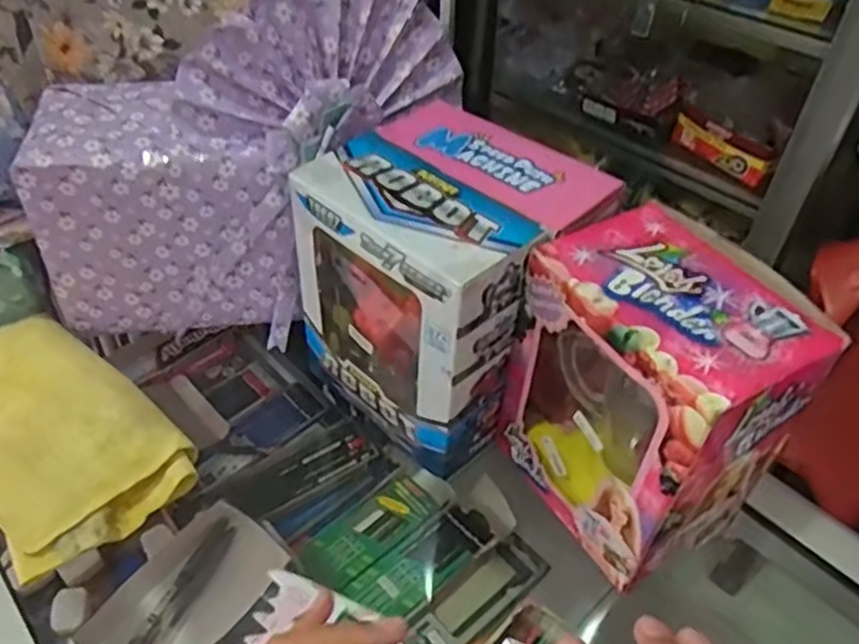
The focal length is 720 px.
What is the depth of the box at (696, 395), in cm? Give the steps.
Endpoints: (773, 270), (580, 547)
Actual size ≈ 16.2 cm
Size in pixels = √((773 − 580)² + (547 − 270)²) = 338 px
Depth = focal length × actual size ÷ size in pixels = 720 × 16.2 ÷ 338 = 34.5 cm
